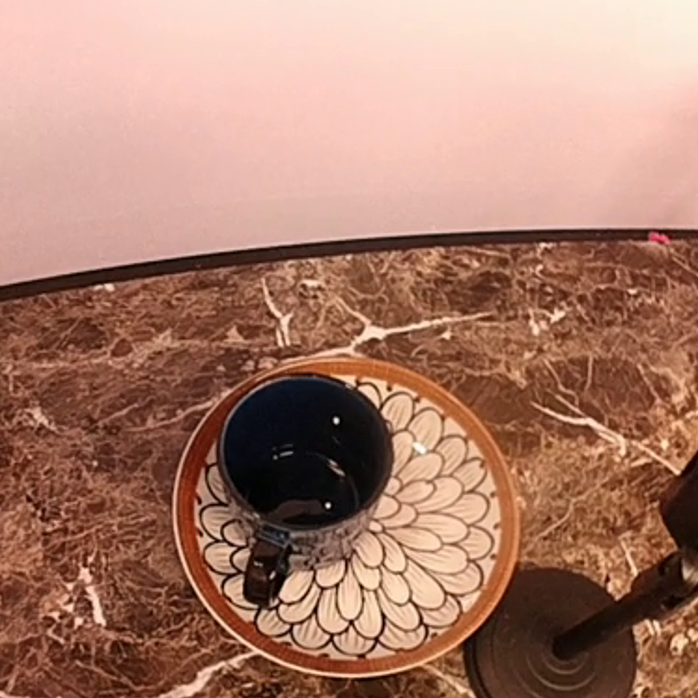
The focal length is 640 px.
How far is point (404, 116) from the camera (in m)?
0.453
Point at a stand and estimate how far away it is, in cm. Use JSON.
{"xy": [551, 661], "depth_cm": 35.6}
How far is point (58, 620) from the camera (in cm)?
31.9
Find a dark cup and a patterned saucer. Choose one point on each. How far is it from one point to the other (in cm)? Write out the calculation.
Dark cup: at (305, 456), depth ≈ 37.7 cm
Patterned saucer: at (422, 579), depth ≈ 38.0 cm
Offset in the image plane ≈ 10.3 cm
Depth offset = 38.0 − 37.7 = 0.3 cm
Total distance = √(offset in the image plane² + depth offset²) = √(10.3² + 0.3²) = 10.3 cm
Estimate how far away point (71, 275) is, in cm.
45.9
